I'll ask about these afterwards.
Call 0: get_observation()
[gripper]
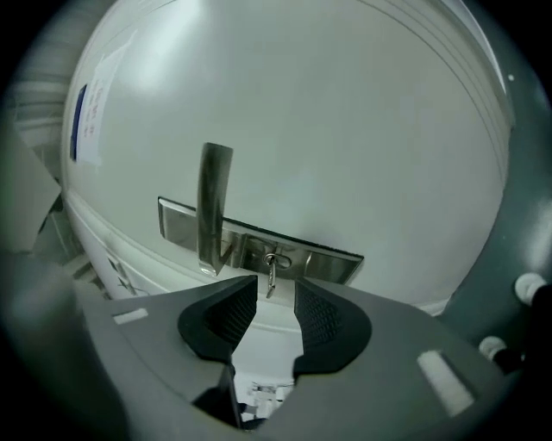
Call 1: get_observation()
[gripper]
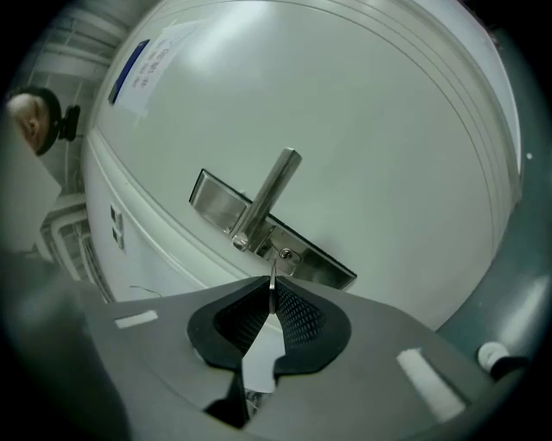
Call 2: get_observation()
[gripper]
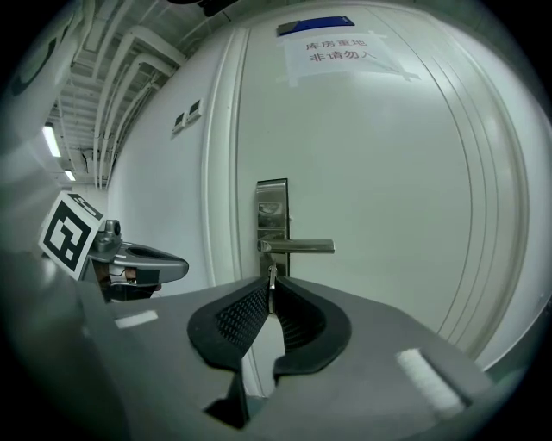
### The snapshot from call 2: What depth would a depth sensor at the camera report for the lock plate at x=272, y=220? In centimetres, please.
Along the camera's viewing axis, the lock plate at x=272, y=220 is 26.5 cm out.

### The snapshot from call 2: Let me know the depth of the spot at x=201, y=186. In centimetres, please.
The spot at x=201, y=186 lies at roughly 32.4 cm from the camera.

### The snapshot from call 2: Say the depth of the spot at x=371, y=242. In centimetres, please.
By my estimate, the spot at x=371, y=242 is 20.6 cm from the camera.

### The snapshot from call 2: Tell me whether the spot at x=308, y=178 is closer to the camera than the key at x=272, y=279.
No

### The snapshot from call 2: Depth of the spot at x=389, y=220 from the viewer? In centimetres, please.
The distance from the camera to the spot at x=389, y=220 comes out to 19.2 cm.

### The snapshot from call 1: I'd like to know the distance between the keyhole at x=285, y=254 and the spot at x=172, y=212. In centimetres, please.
Taking depth into account, the keyhole at x=285, y=254 and the spot at x=172, y=212 are 24.0 cm apart.

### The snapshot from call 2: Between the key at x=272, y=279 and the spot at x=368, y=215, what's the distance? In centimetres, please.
The real-world distance between the key at x=272, y=279 and the spot at x=368, y=215 is approximately 20.7 cm.

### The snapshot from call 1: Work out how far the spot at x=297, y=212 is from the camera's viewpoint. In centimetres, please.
The distance from the camera to the spot at x=297, y=212 comes out to 19.0 cm.

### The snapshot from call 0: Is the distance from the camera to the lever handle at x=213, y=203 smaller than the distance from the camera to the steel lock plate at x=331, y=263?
Yes

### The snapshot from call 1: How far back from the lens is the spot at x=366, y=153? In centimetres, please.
The depth at the spot at x=366, y=153 is 15.1 cm.

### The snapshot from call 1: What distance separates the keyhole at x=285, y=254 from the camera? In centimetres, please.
The z-distance from the camera to the keyhole at x=285, y=254 is 20.1 cm.

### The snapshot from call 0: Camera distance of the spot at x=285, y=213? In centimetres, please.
Looking through the camera, the spot at x=285, y=213 is about 15.5 cm away.

